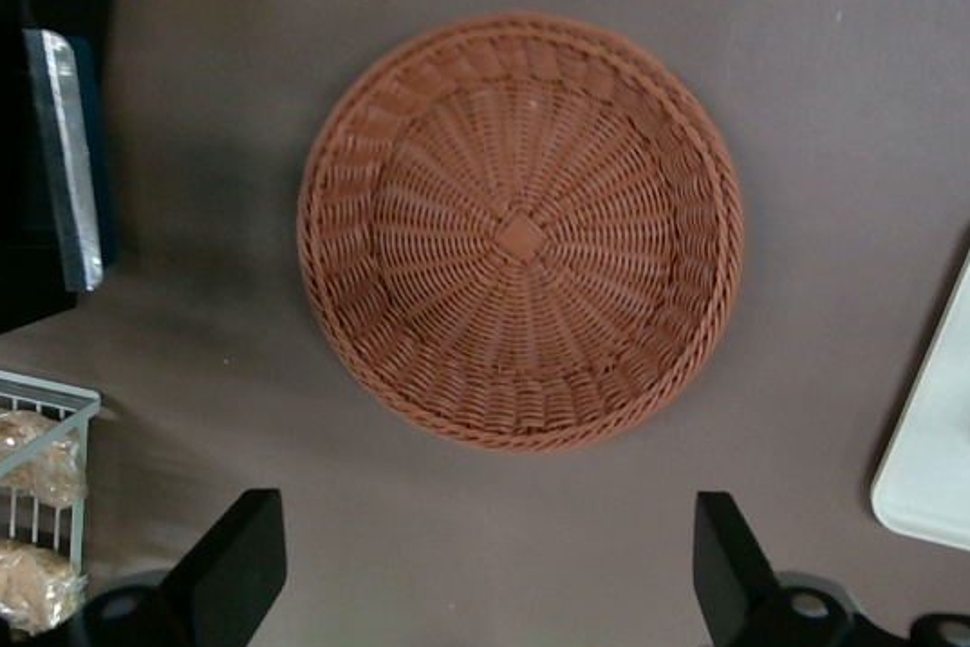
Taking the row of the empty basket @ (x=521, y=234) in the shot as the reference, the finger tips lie below it.
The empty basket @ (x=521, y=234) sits 350 millimetres from the gripper's fingertips.
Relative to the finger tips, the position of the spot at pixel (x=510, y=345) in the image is higher.
